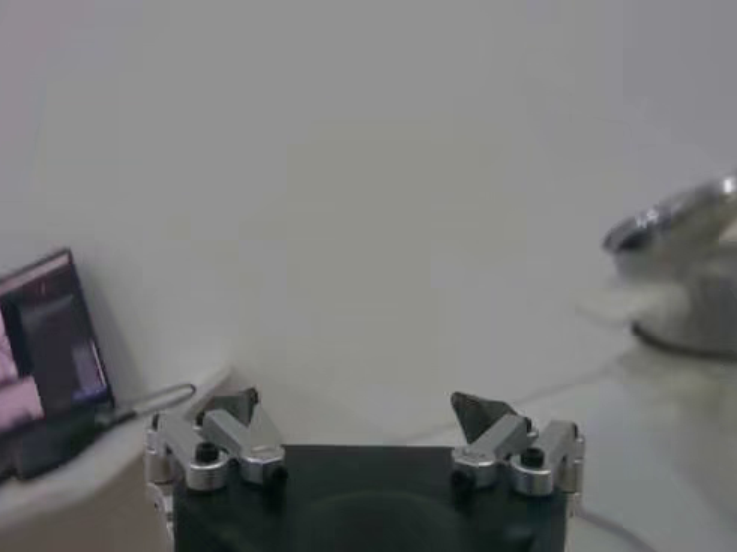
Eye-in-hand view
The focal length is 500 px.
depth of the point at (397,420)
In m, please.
From the lens, the point at (397,420) is about 0.713 m away.
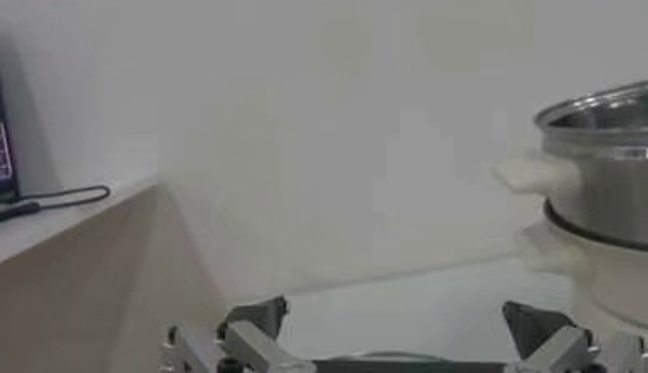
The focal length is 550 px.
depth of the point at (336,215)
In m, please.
From the lens, the point at (336,215) is about 0.751 m away.
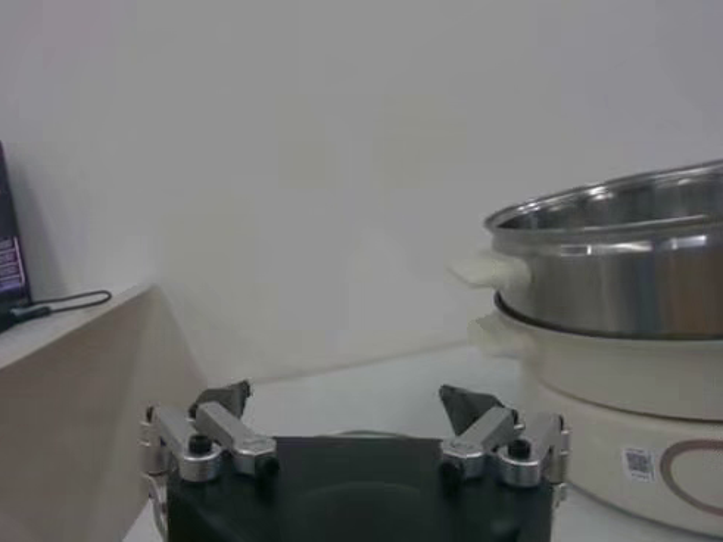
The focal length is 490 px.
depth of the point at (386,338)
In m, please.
From the lens, the point at (386,338) is about 0.750 m away.
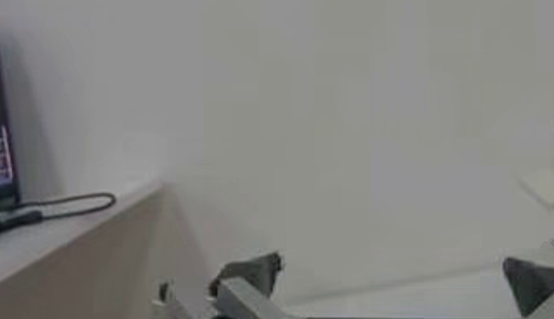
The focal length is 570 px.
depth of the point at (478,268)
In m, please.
From the lens, the point at (478,268) is about 0.707 m away.
